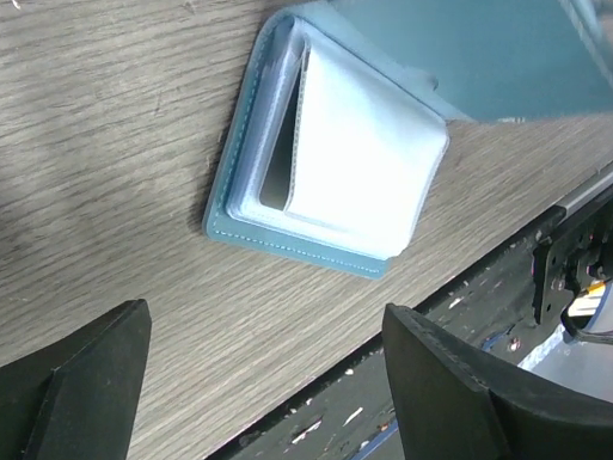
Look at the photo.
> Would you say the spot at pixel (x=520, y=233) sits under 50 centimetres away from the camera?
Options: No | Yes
Yes
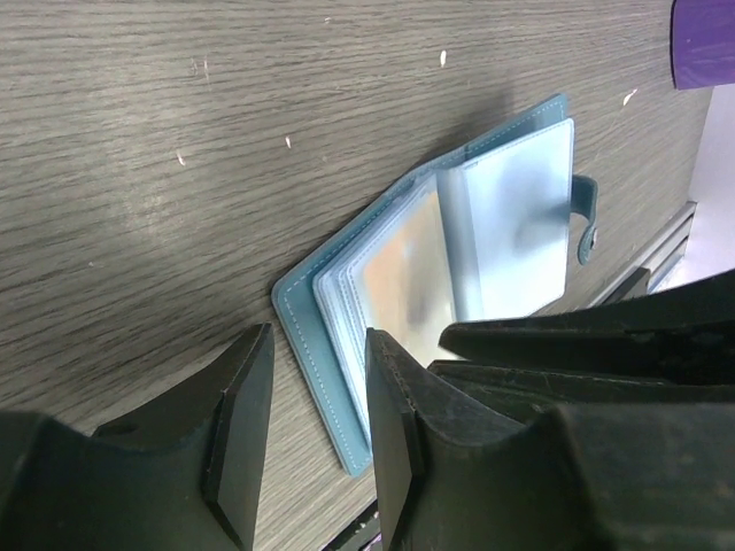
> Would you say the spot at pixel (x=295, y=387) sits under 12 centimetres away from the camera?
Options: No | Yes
No
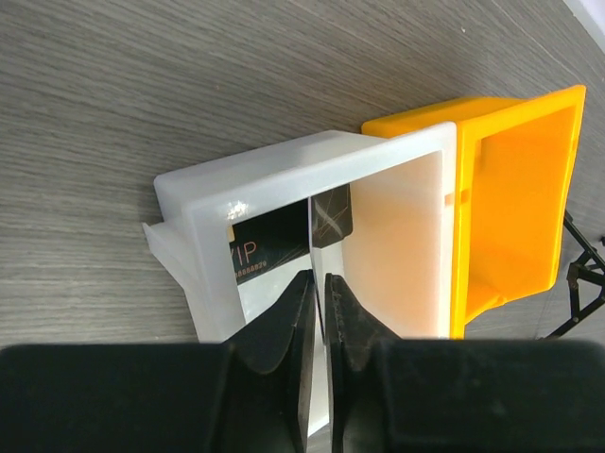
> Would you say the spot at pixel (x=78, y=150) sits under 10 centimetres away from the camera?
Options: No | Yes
No
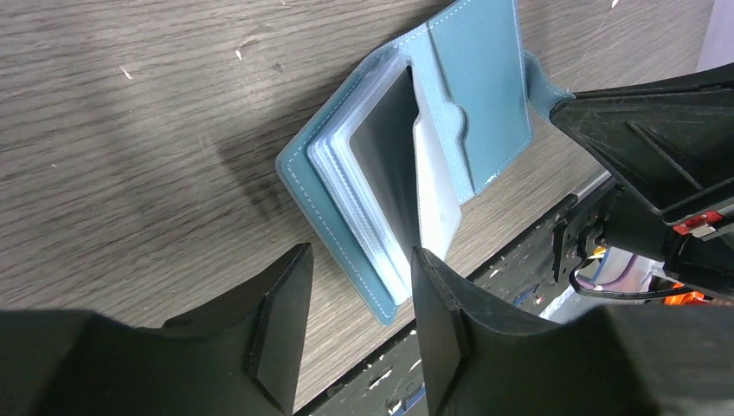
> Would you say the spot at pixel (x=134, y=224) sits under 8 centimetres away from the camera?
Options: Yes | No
No
